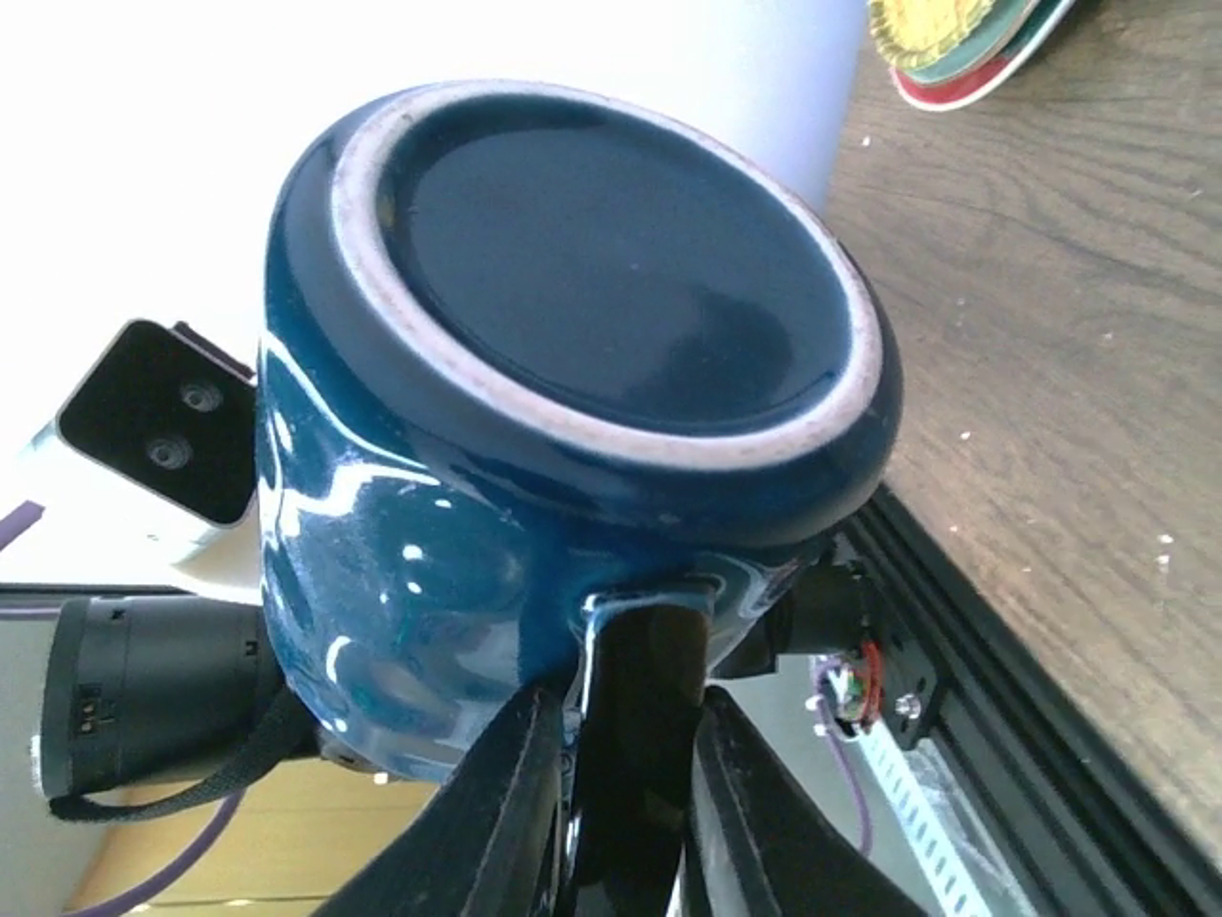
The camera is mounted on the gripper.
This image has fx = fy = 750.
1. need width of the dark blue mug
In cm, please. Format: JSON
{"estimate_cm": 7.6}
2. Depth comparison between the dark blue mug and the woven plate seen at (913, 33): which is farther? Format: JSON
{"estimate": "woven plate"}
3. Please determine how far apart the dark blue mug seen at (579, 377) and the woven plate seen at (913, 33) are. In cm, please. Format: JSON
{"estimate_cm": 44.9}
